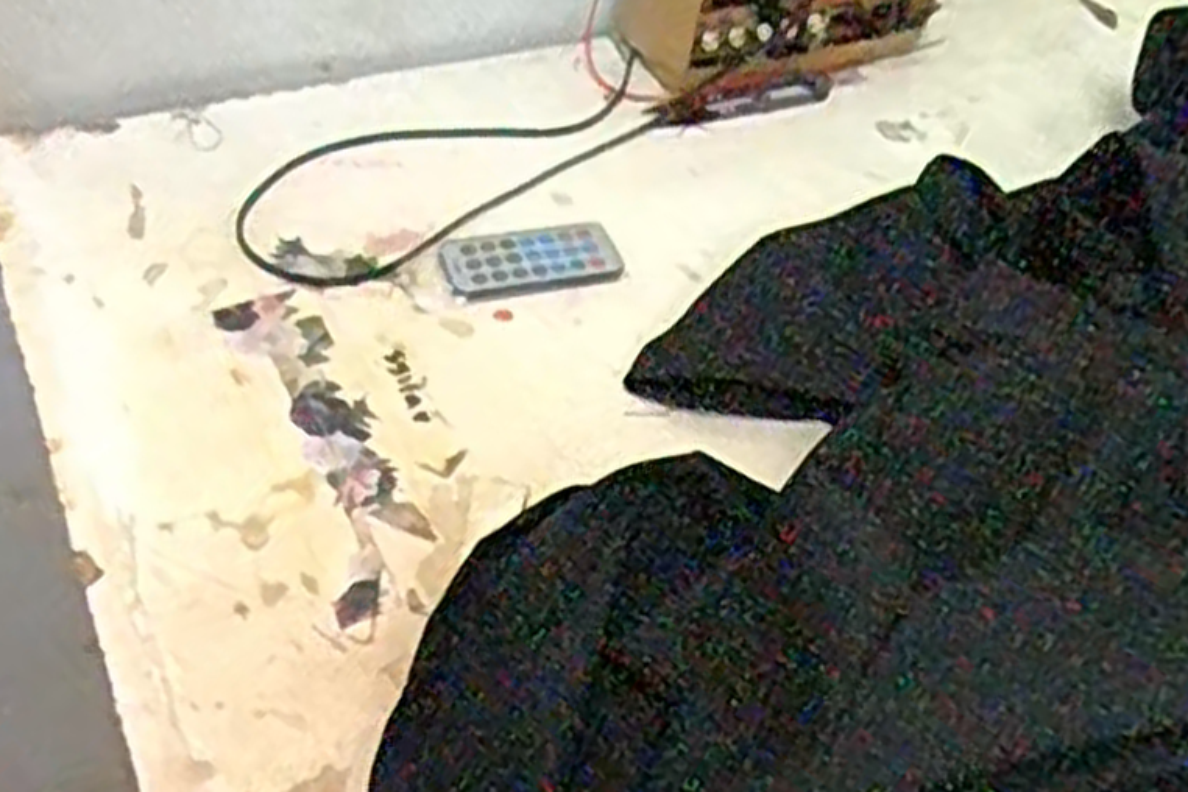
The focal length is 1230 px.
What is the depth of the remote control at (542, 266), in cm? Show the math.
Edges: (442, 272), (617, 250)
Actual span parallel to the image plane ≈ 8.6 cm
Span in the image = √((617 - 442)² + (272 - 250)²) = 176 px
Distance = focal length · actual span / span in the image = 1230 · 8.6 / 176 = 60.1 cm
